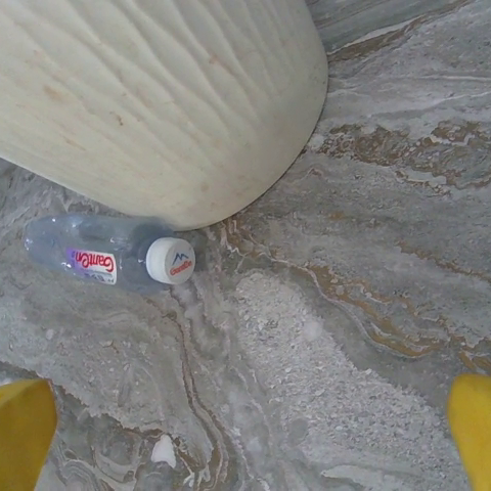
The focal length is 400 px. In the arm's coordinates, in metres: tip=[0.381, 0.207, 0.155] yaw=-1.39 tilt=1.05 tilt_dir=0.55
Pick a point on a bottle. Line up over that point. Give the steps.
Bottle: pixel (108, 256)
Where the gripper would land: (400, 428)
Gap right in the image ~ -0.161 m
Gap up in the image ~ 0.115 m
Image right, in the arm's axes = (cos(yaw), sin(yaw)) = (cos(-1.39), sin(-1.39)) = (0.180, -0.984)
Image up, in the arm's axes = (-sin(yaw), cos(yaw)) = (0.984, 0.180)
Move = gap right * image right + gap up * image up = -0.161 * (0.180, -0.984) + 0.115 * (0.984, 0.180) = (0.084, 0.179) m
Target = tip + move = (0.381, 0.207) + (0.084, 0.179) = (0.465, 0.386) m
Distance to move = sqrt(0.084**2 + 0.179**2) = 0.198 m
Lined up to begin with (within 0.02 m)? 0.198 >= 0.02, so no
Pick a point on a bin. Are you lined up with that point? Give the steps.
Bin: pixel (123, 92)
Where the gripper would land: (400, 428)
Gap right in the image ~ -0.066 m
Gap up in the image ~ 0.143 m
Image right, in the arm's axes = (cos(yaw), sin(yaw)) = (cos(-1.39), sin(-1.39)) = (0.180, -0.984)
Image up, in the arm's axes = (-sin(yaw), cos(yaw)) = (0.984, 0.180)
Move = gap right * image right + gap up * image up = -0.066 * (0.180, -0.984) + 0.143 * (0.984, 0.180) = (0.129, 0.091) m
Target = tip + move = (0.381, 0.207) + (0.129, 0.091) = (0.510, 0.298) m
Distance to move = sqrt(0.129**2 + 0.091**2) = 0.158 m
Lined up (within 0.02 m)? 0.158 >= 0.02, so no
